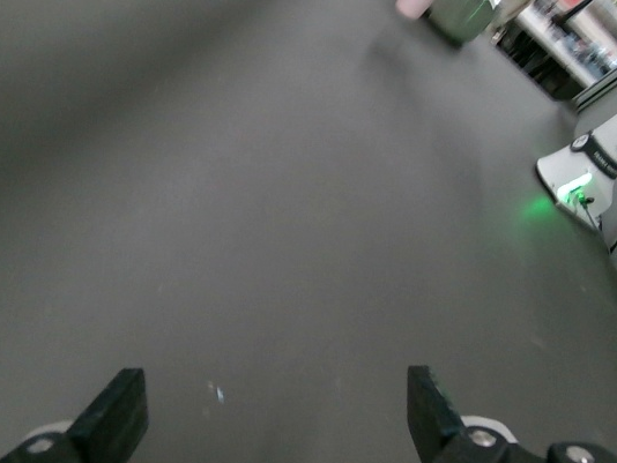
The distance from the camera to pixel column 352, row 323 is 49.9cm.
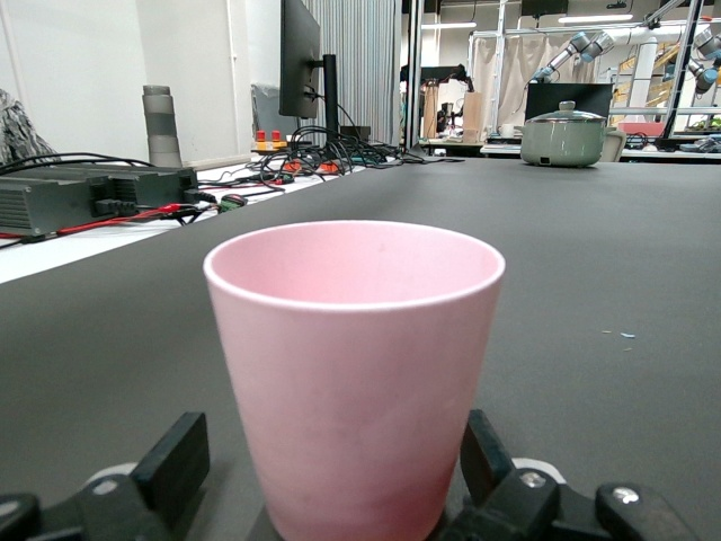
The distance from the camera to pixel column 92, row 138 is 229.1cm.
